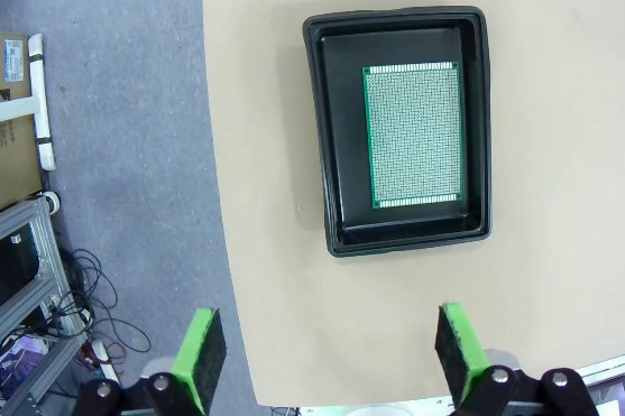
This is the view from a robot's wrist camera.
If air were blown at the cardboard box at 5,159 from the outside inward toward the photo's middle, which way would the cardboard box at 5,159 be pushed, left or right?
right

What sign is the cardboard box at 5,159's horizontal offset from centre if leftward counts as positive, positive or negative?
positive

